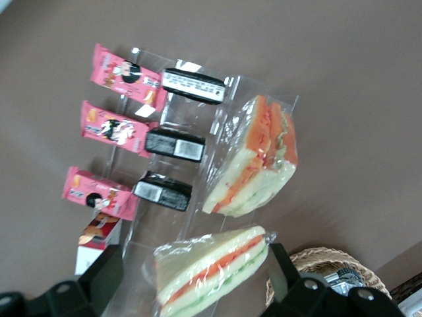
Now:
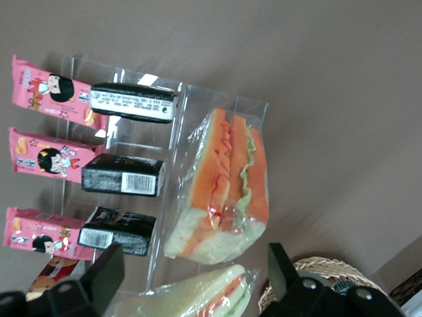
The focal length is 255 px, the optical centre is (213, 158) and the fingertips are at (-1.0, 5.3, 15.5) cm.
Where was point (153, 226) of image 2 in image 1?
[191, 190]
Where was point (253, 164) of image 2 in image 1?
[287, 133]
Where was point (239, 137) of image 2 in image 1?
[276, 116]
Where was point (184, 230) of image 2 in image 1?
[232, 174]
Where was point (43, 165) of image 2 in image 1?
[106, 133]
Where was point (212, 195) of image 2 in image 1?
[259, 144]
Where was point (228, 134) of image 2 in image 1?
[268, 113]
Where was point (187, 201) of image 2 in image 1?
[243, 145]
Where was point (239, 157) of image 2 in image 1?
[275, 128]
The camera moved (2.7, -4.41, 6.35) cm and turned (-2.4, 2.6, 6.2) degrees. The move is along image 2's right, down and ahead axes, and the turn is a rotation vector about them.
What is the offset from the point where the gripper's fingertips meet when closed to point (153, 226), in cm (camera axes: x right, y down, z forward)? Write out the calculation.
In image 1: (191, 190)
Lens distortion: small
Corrected for the turn = (191, 190) rotated by (2.4, -2.6, -6.2) degrees = (182, 182)
Shift in y = 182 - 226 = -44 px
Pixels from centre = 182 - 158 = 24 px
Depth = (focal length * move down - pixels from centre * move ahead) / shift = (255 * (-4.41) - 24 * 6.35) / (-44) = (-1124.55 - 152.4) / (-44) = -1276.95 / (-44) = 29.0 cm
Right of the camera = (x - centre x) * depth / focal length = (153 - 213) * 29.0 / 255 = -6.8 cm
Down from the camera = (y - centre y) * depth / focal length = (226 - 158) * 29.0 / 255 = 7.7 cm
From the fingertips = (right, down, depth) - fingertips = (-6.8, 7.7, 29.0) - (-1.0, 5.3, 15.5) = (-5.8, 2.4, 13.5) cm
Would the fingertips close on that exact spot? no
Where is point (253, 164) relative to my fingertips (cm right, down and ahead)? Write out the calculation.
In image 1: (287, 133)
Lens distortion: small
Corrected for the turn = (287, 133) rotated by (2.4, -2.6, -6.2) degrees = (271, 115)
Shift in y = 115 - 164 = -49 px
Pixels from centre = 115 - 158 = -43 px
Depth = (focal length * move down - pixels from centre * move ahead) / shift = (255 * (-4.41) - (-43) * 6.35) / (-49) = (-1124.55 - (-273.05)) / (-49) = -851.5 / (-49) = 17.4 cm
Right of the camera = (x - centre x) * depth / focal length = (253 - 213) * 17.4 / 255 = 2.7 cm
Down from the camera = (y - centre y) * depth / focal length = (164 - 158) * 17.4 / 255 = 0.4 cm
From the fingertips = (right, down, depth) - fingertips = (2.7, 0.4, 17.4) - (-1.0, 5.3, 15.5) = (3.7, -4.9, 1.9) cm
Would the fingertips close on that exact spot? no
